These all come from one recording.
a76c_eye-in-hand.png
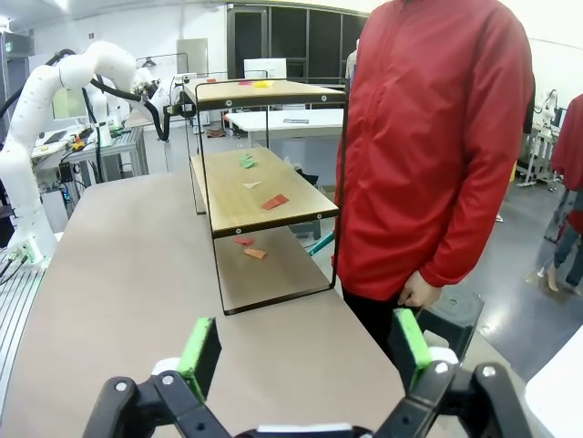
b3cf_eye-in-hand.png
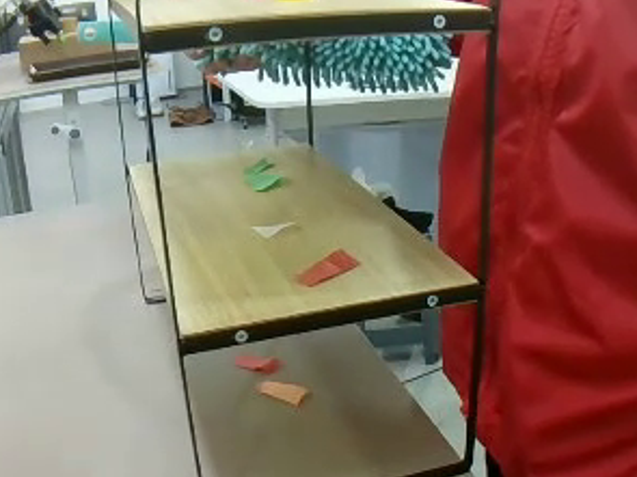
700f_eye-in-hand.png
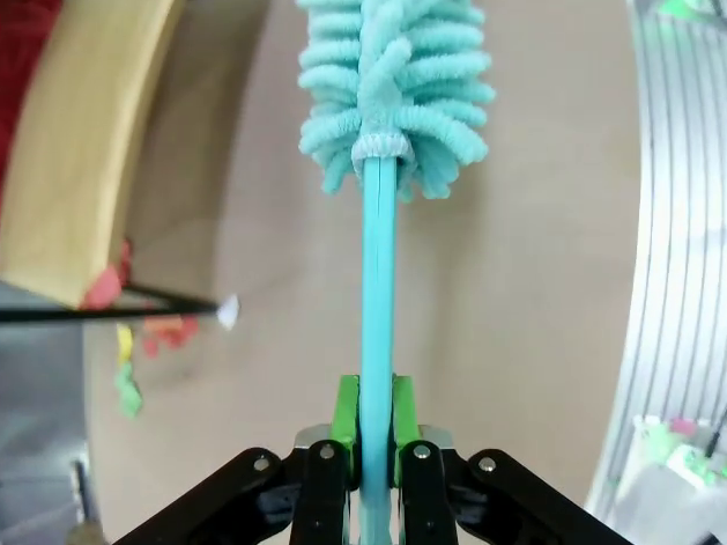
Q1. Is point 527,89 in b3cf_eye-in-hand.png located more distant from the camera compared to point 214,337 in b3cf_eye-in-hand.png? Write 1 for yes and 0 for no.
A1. 1

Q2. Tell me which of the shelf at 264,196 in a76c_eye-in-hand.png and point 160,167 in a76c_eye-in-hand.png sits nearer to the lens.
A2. Of the shelf at 264,196 in a76c_eye-in-hand.png and point 160,167 in a76c_eye-in-hand.png, the lower depth value goes to the shelf at 264,196 in a76c_eye-in-hand.png.

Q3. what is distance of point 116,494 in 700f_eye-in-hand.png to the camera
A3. Along the camera's viewing axis, point 116,494 in 700f_eye-in-hand.png is 0.45 m out.

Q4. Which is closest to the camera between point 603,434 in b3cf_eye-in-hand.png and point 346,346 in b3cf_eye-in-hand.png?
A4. For point 603,434 in b3cf_eye-in-hand.png versus point 346,346 in b3cf_eye-in-hand.png, closer to the camera is point 603,434 in b3cf_eye-in-hand.png.

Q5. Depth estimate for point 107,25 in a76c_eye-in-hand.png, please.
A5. The depth of point 107,25 in a76c_eye-in-hand.png is 4.61 m.

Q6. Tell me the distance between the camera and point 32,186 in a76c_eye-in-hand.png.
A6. The camera's distance to point 32,186 in a76c_eye-in-hand.png comes out to 0.79 m.

